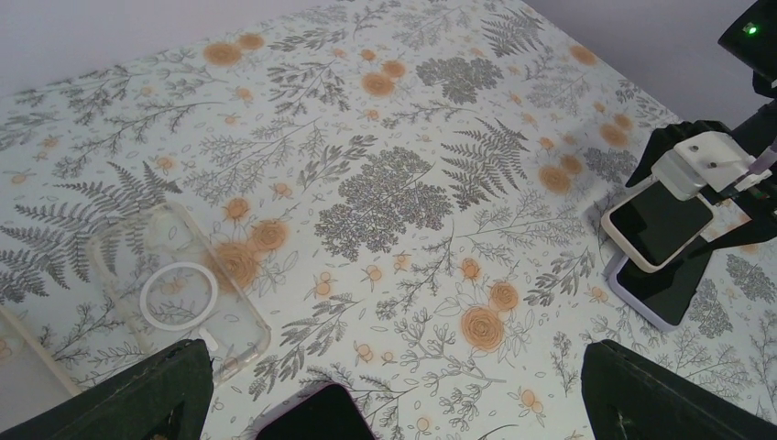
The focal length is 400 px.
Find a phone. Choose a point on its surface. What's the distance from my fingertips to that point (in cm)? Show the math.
Where the fingertips would meet: at (397, 362), depth ≈ 9.5 cm
Phone: at (654, 224), depth ≈ 42.7 cm
Ahead = object depth - fingertip depth = 42.7 - 9.5 = 33.2 cm
Right of the fingertips ≈ 28.5 cm
Down from the fingertips ≈ -2.9 cm
Distance = √(ahead² + right² + down²) = √(33.2² + 28.5² + (-2.9)²) = 43.9 cm
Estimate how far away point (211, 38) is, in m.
0.459
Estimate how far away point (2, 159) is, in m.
0.328
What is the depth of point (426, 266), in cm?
36.7
